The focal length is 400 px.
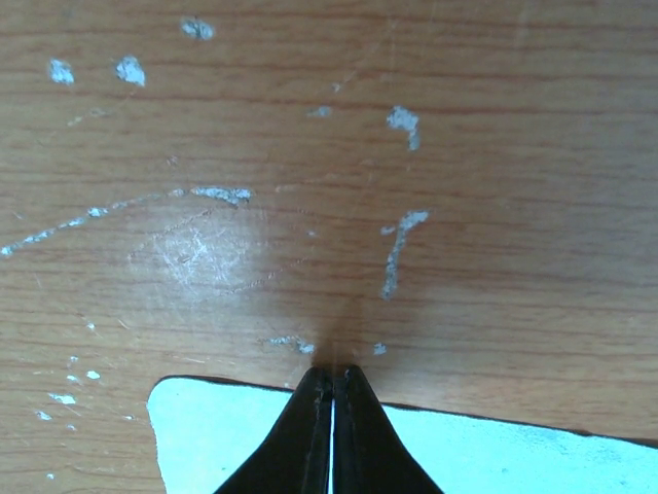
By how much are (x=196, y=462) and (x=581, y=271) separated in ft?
0.368

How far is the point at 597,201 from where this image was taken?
69 mm

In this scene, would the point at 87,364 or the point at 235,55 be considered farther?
the point at 87,364

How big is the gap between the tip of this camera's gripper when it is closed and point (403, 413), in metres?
0.019

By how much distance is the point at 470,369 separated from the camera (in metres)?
0.090

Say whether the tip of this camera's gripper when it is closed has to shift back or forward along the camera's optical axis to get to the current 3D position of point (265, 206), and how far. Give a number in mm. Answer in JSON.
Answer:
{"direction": "back", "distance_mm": 21}

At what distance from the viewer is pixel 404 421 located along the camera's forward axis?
10.0 cm

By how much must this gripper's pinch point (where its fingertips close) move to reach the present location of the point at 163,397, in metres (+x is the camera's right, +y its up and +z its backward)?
(-0.044, -0.007, -0.008)

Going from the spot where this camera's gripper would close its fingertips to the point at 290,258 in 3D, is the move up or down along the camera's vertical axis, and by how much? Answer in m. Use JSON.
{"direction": "up", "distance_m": 0.030}

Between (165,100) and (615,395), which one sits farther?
(615,395)

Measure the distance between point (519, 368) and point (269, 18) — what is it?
3.34 inches

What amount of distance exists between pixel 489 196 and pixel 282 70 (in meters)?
0.041

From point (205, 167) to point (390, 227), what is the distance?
3.5cm

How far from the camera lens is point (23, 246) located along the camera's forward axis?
0.277 ft

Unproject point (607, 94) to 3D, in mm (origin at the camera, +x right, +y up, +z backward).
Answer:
(42, 23, -60)

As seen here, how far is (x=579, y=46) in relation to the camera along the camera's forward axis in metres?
0.058

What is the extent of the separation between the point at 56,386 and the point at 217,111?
3.53 inches

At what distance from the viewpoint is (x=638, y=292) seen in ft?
0.251

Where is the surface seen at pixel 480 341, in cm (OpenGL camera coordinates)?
(3.2, -2.1, -8.6)

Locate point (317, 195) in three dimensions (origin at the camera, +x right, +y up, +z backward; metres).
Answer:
(-0.002, 0.009, -0.073)

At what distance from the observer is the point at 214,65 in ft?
0.209

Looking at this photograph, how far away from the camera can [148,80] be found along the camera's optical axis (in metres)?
0.066

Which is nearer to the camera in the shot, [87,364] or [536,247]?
[536,247]

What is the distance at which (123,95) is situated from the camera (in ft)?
0.220
